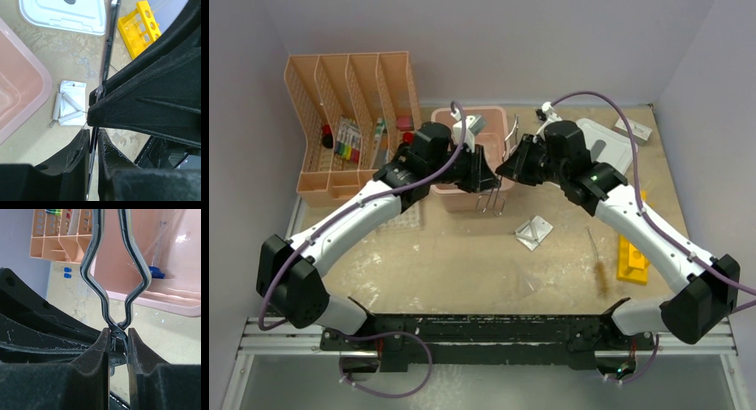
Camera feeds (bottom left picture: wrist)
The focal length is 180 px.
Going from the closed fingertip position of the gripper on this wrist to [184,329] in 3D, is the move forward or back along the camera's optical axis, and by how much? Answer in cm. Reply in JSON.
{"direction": "forward", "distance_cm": 20.1}

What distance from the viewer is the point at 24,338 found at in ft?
0.434

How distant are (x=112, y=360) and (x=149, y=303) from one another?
0.377 feet

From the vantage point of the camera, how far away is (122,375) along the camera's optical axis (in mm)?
463

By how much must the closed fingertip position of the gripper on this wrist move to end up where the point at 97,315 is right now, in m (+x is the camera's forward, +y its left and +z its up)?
(0.382, 0.025, 0.001)

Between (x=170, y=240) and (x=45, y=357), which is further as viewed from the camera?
(x=170, y=240)

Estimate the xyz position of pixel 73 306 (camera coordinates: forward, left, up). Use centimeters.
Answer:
(60.9, 8.7, 1.1)

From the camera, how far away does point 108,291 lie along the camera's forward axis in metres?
0.299

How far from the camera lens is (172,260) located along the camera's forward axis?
363 millimetres

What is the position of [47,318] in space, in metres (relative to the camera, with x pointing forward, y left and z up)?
(0.150, 0.042, -0.007)

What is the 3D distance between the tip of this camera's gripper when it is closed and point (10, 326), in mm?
79

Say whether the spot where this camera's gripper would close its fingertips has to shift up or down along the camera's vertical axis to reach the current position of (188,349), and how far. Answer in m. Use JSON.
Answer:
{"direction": "down", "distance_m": 0.062}

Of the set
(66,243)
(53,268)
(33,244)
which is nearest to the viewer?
(66,243)

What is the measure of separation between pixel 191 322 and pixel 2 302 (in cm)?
32.1

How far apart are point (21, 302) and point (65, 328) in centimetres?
3.8

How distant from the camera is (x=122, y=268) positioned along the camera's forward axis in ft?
1.186

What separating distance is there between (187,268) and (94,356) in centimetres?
32.6

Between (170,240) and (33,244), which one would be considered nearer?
(170,240)

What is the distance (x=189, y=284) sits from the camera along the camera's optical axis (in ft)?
1.108

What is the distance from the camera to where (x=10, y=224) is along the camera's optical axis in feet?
2.068

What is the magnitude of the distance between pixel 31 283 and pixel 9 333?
64.6cm

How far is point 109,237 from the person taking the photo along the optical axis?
0.326 metres

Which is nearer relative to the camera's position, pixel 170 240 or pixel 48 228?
pixel 170 240

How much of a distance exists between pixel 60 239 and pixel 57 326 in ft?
1.365

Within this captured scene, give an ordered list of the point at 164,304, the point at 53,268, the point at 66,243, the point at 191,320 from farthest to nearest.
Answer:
the point at 53,268, the point at 66,243, the point at 191,320, the point at 164,304

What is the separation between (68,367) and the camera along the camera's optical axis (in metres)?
0.038

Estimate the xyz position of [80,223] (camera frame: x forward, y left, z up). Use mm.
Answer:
(449, 46, 207)
